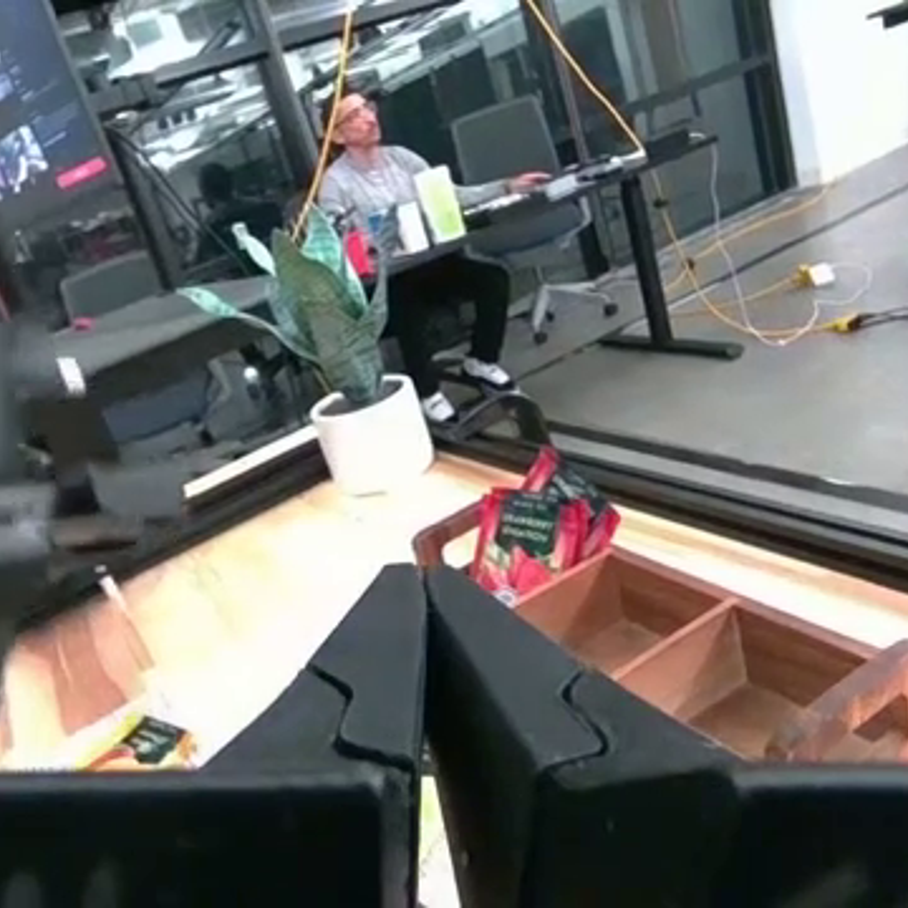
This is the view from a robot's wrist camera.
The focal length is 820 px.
**can u tell if the brown wooden tray at x=717, y=641 is left or right of gripper**
Looks like right.

**Still short of the brown wooden tray at x=717, y=641 after the jaws advance 100 mm straight ahead? Return a boolean.**
True

**Up or down, and how much, to bring the fingers in line with the brown wooden tray at x=717, y=641 in the wrist camera picture?**
That's 140 mm down, gripper frame.

